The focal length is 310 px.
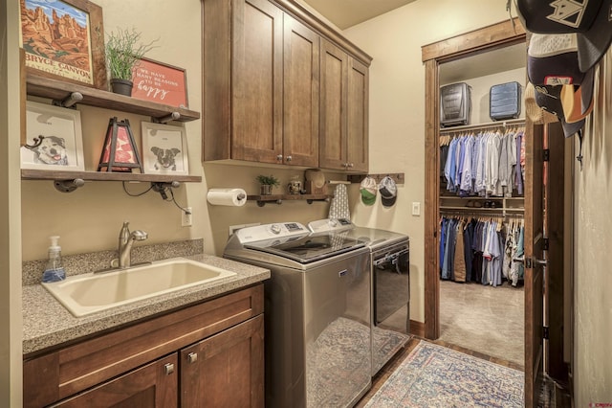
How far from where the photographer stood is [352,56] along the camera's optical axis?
275cm

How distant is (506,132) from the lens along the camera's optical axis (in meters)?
4.00

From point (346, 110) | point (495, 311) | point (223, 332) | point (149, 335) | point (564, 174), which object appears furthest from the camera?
point (495, 311)

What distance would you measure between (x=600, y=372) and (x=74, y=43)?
6.96ft

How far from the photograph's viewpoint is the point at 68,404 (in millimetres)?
923

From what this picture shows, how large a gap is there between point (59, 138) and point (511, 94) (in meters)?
4.67

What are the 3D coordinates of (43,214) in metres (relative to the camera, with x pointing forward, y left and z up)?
(1.38, 1.16, -0.04)

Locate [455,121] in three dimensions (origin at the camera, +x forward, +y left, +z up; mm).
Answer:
(4332, -2080, 1149)

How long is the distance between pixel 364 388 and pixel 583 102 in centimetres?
188

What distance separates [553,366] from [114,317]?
2671 mm

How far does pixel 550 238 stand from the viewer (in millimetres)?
2006

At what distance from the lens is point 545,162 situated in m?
1.86

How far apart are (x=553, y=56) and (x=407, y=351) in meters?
2.38

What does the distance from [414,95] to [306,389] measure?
2.40 m

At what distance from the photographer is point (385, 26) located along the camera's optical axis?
2900mm

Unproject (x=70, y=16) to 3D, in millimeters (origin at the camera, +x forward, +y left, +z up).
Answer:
(1407, 1064, 844)

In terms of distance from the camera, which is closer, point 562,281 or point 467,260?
point 562,281

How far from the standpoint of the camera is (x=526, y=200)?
151cm

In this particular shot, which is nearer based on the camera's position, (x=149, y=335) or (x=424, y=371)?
(x=149, y=335)

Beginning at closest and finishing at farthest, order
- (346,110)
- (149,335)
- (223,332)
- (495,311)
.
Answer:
(149,335), (223,332), (346,110), (495,311)

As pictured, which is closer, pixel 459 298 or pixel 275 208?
pixel 275 208

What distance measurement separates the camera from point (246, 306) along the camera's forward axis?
146 centimetres

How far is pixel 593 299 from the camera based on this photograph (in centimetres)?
76
